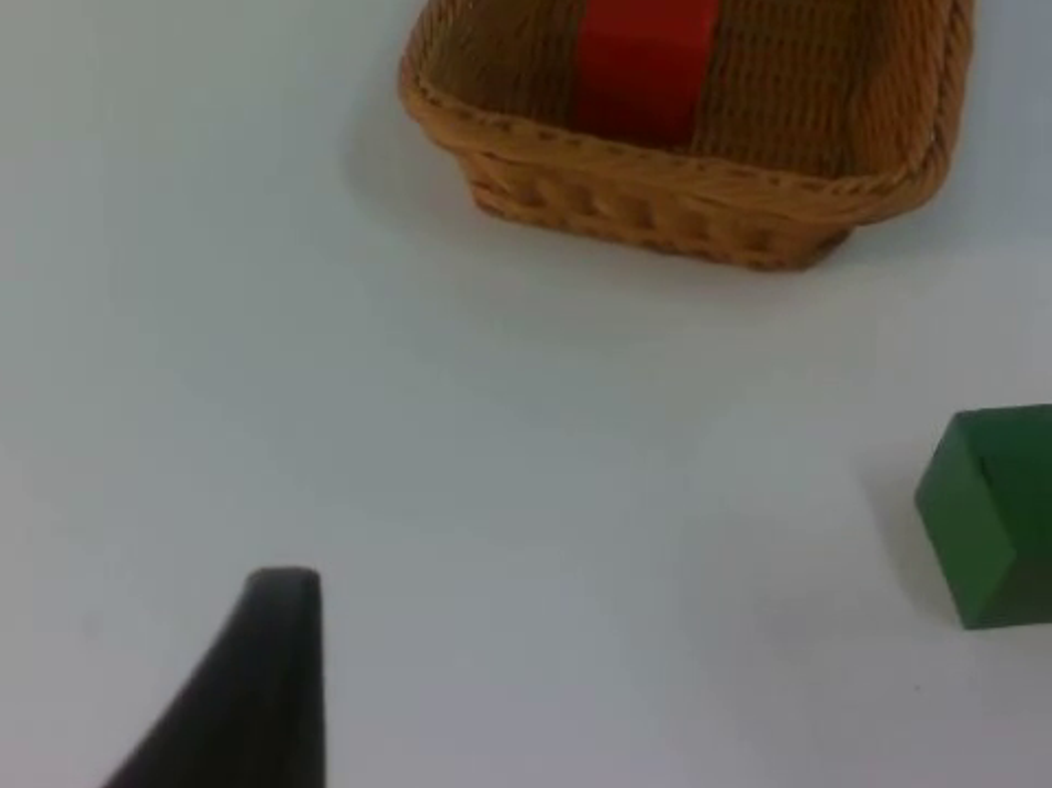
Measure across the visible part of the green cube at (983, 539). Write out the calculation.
Actual size ≈ 6.5 cm
Opposite edges: (983, 411), (983, 626)
Apparent size = 626 - 411 = 215 px
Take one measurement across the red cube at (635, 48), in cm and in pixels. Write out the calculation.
Actual size ≈ 4.9 cm
Opposite edges: (578, 39), (708, 61)
Apparent size = √((708 - 578)² + (61 - 39)²) = 132 px
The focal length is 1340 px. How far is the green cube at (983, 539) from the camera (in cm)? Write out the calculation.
Distance = focal length × actual size / apparent size = 1340 × 6.5 / 215 = 40.5 cm
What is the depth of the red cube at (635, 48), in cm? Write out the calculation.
Distance = focal length × actual size / apparent size = 1340 × 4.9 / 132 = 49.7 cm
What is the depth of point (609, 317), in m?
0.504
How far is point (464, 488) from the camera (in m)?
0.460
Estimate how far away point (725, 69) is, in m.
0.574
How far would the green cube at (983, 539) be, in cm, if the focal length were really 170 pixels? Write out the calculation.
Distance = focal length × actual size / apparent size = 170 × 6.5 / 215 = 5.1 cm
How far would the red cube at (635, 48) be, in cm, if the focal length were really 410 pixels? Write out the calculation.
Distance = focal length × actual size / apparent size = 410 × 4.9 / 132 = 15.2 cm
